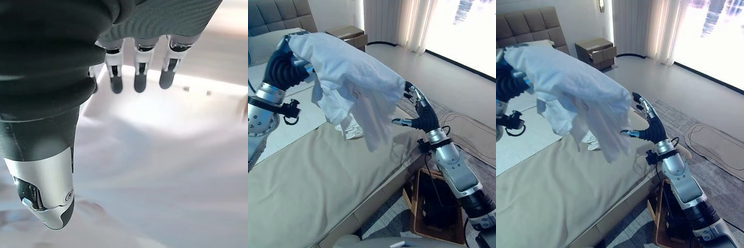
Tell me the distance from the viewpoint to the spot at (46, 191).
3.0 inches

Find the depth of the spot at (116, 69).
6.5 inches

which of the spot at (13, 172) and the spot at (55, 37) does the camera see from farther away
The spot at (13, 172)

